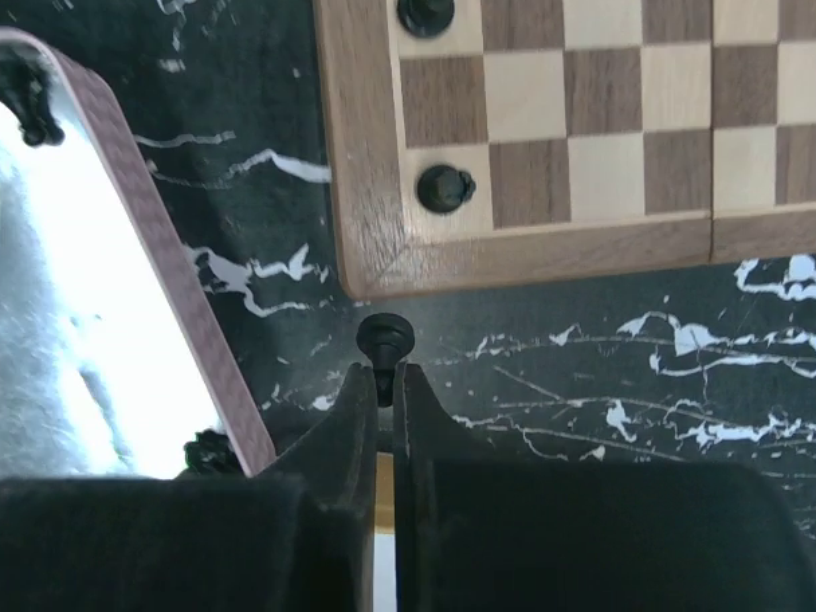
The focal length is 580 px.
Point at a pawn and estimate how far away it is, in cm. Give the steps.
Position in the image: (426, 4)
Opposite edges: (397, 3), (454, 3)
Size in the image = 454 - 397 = 57 px
True size ≈ 1.9 cm
Depth = focal length × true size / size in the image = 580 × 1.9 / 57 = 19.3 cm
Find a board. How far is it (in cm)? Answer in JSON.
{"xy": [694, 116], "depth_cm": 21.7}
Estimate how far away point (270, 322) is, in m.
0.229
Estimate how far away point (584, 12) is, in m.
0.205
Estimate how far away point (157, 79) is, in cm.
21.0
